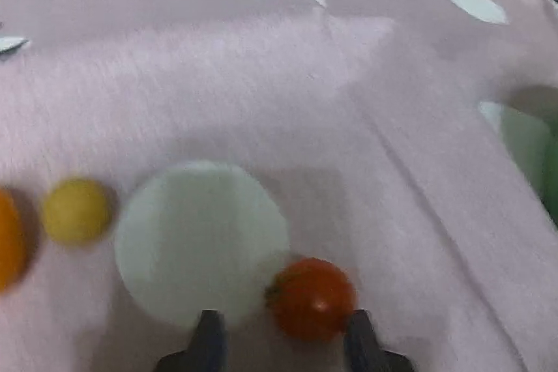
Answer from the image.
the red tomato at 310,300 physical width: 2.7 cm
